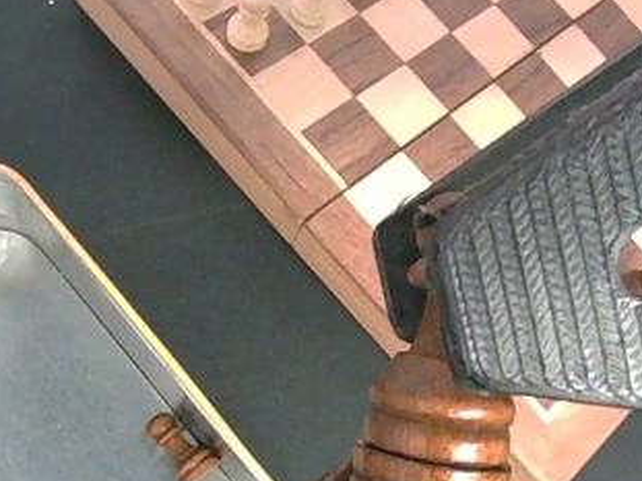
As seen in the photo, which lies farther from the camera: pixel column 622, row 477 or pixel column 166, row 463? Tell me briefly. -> It's pixel column 622, row 477.
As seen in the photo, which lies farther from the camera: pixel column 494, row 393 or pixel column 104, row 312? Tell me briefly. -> It's pixel column 104, row 312.
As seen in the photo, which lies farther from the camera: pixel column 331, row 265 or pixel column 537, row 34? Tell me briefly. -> It's pixel column 537, row 34.
